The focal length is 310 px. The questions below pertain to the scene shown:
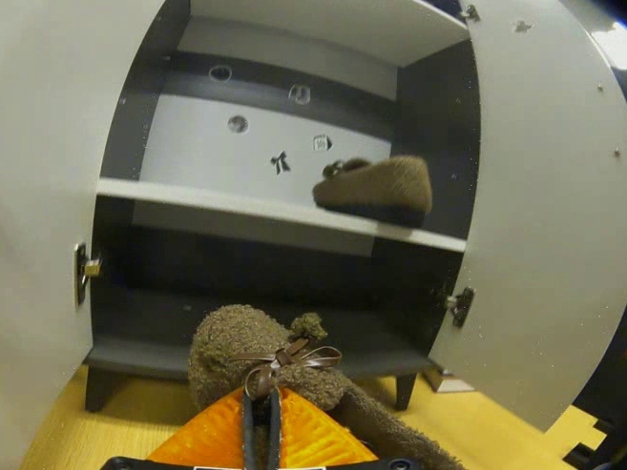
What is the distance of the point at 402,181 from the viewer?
299 mm

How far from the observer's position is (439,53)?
451 millimetres

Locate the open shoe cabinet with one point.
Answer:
(274, 202)

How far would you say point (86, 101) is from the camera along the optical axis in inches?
6.16

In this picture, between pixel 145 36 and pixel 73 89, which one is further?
pixel 145 36

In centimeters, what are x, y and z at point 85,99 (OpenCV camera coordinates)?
(-15.8, -11.8, 15.4)

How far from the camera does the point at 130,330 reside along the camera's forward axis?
293mm

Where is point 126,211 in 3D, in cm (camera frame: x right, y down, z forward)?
(-26.7, -4.4, 37.9)

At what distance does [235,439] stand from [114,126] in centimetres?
33.4

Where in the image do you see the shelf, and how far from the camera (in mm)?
(226, 204), 270 mm

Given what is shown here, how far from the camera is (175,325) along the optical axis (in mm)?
337

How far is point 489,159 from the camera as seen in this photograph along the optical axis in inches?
13.77

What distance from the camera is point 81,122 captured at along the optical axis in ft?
0.528

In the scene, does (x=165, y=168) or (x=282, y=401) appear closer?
(x=282, y=401)

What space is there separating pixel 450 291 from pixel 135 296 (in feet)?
1.473

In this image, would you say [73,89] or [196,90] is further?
[196,90]

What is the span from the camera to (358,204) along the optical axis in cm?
34.5

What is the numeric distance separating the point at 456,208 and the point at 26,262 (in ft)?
1.583

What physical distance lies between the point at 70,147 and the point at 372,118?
0.560m
